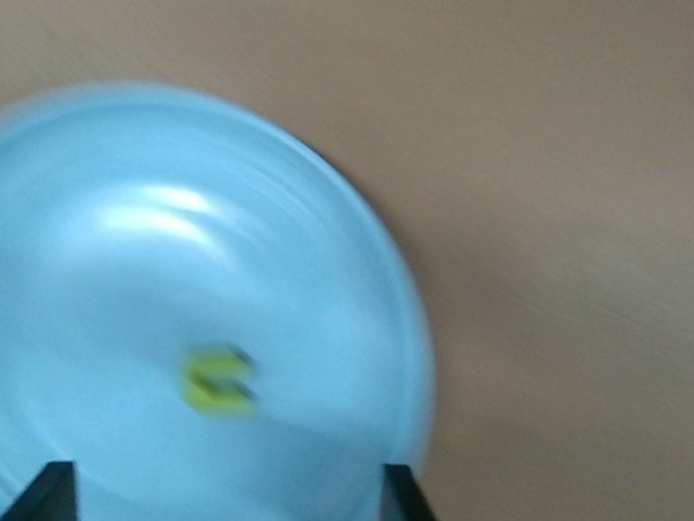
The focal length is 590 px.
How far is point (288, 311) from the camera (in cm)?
21.4
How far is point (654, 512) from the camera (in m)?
0.22
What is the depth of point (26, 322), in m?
0.23
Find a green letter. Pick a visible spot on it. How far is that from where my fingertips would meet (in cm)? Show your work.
Where the fingertips would meet: at (227, 502), depth ≈ 16.4 cm
Green letter: at (216, 381), depth ≈ 22.1 cm
Forward = object depth − fingertip depth = 22.1 − 16.4 = 5.7 cm
Right of the fingertips ≈ -0.8 cm
Down from the fingertips ≈ -2.5 cm
Total distance = √(forward² + right² + down²) = √(5.7² + (-0.8)² + (-2.5)²) = 6.3 cm
